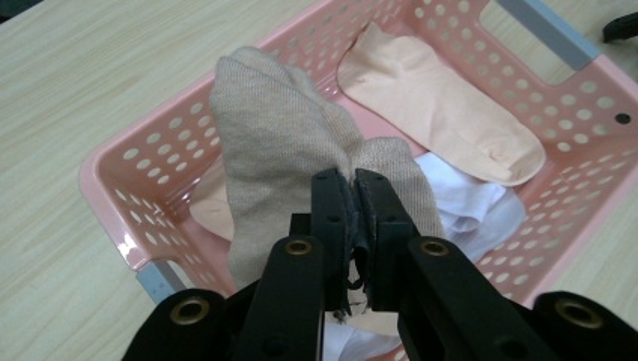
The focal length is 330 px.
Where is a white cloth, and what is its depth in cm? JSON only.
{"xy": [482, 209], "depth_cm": 22.2}
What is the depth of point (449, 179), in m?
0.261
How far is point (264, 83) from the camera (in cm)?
11.2
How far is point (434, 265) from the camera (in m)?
0.066
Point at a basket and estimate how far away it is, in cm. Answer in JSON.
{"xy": [142, 170], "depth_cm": 20.3}
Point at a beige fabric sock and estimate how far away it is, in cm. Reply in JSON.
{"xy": [393, 75], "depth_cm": 28.6}
